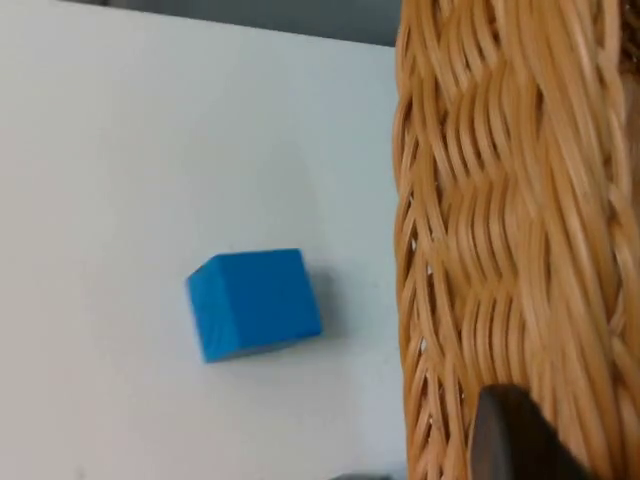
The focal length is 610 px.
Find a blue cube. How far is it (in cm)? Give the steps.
Position in the image: (254, 304)
Opposite edges: (193, 313), (312, 287)
Size in the image = √((312 - 193)² + (313 - 287)²) = 122 px
Actual size ≈ 6.9 cm
Depth = focal length · actual size / size in the image = 610 · 6.9 / 122 = 34.5 cm
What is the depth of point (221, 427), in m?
0.339
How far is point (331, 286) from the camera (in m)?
0.411
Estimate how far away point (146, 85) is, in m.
0.394
